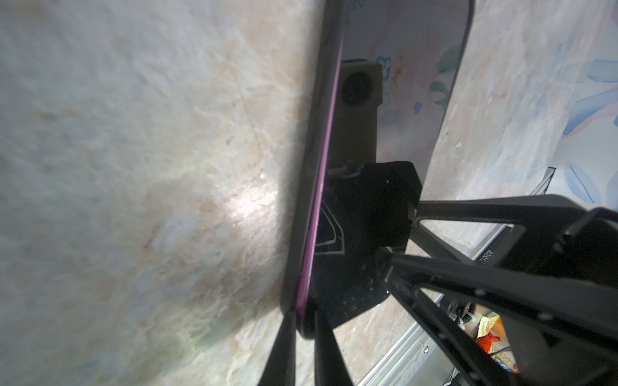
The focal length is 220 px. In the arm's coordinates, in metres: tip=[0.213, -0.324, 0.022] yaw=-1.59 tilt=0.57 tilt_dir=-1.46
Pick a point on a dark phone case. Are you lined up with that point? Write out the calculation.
Dark phone case: at (312, 174)
Going straight down, the gripper lands at: (289, 304)
Error right in the picture ≈ 0.011 m
Error up in the picture ≈ 0.059 m
Picture right, in the arm's axes = (cos(yaw), sin(yaw)) = (cos(-1.59), sin(-1.59)) = (-0.019, -1.000)
Picture up, in the arm's axes = (-sin(yaw), cos(yaw)) = (1.000, -0.019)
Move = error right * picture right + error up * picture up = 0.011 * (-0.019, -1.000) + 0.059 * (1.000, -0.019) = (0.059, -0.012) m
New position = tip + move = (0.213, -0.324) + (0.059, -0.012) = (0.272, -0.336) m
Length of the move = sqrt(0.059^2 + (-0.012)^2) = 0.060 m
Lined up (within 0.02 m)? 0.060 >= 0.02, so no
